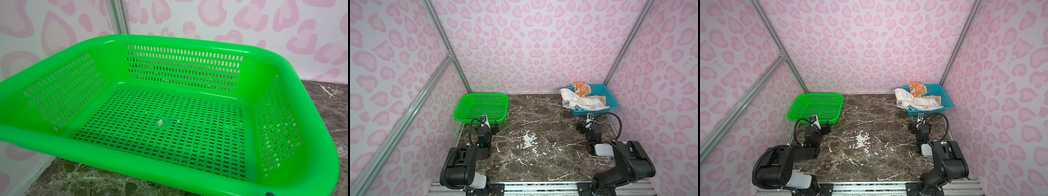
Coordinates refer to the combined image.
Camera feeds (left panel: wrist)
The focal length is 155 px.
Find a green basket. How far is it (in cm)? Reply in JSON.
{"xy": [163, 166], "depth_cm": 11.6}
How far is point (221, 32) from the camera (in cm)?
40.0
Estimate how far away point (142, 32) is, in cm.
44.1
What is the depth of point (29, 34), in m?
0.240
